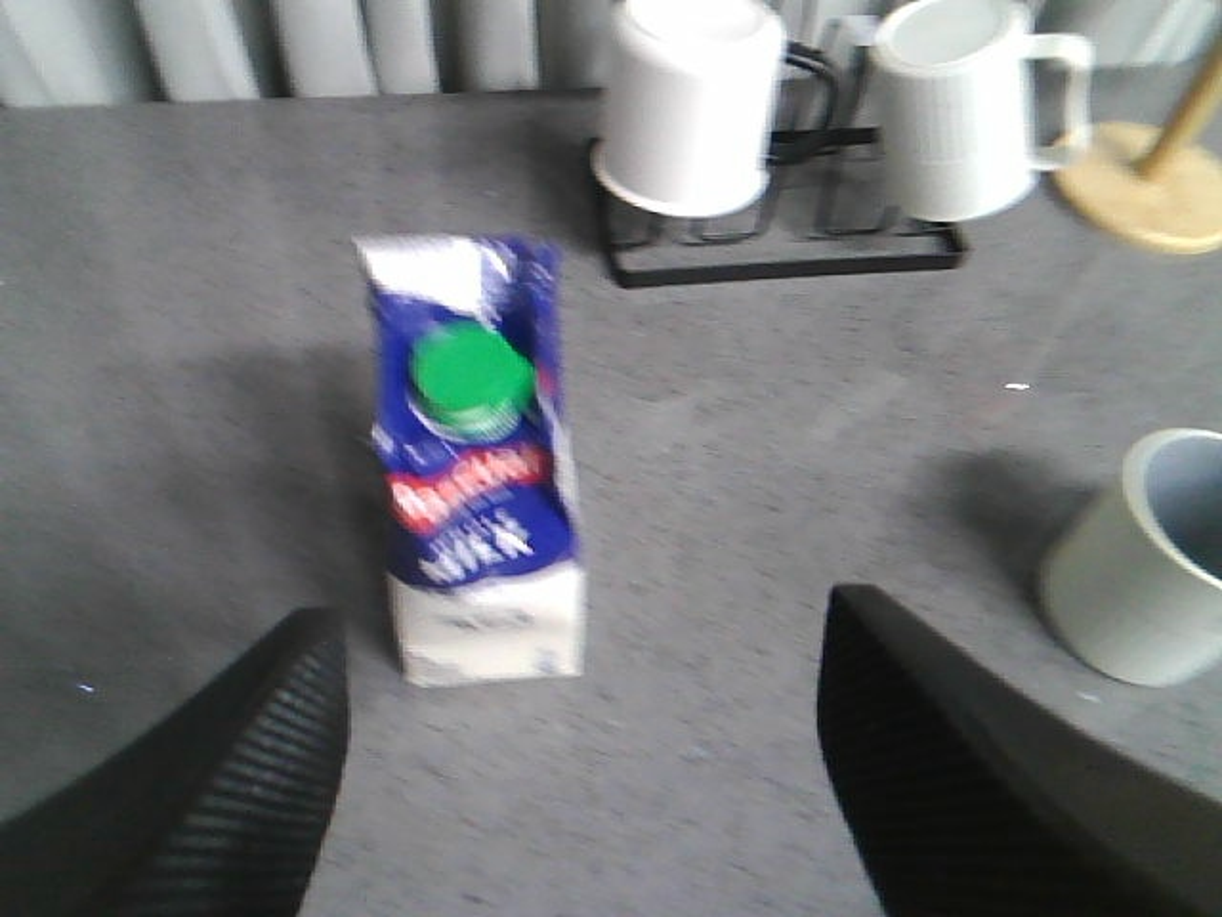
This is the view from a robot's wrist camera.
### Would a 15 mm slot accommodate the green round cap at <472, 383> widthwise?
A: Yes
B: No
B

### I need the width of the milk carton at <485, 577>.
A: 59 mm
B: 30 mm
A

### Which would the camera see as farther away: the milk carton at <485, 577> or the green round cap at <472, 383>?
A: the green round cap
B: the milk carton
B

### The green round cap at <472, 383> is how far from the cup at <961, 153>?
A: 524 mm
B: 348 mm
B

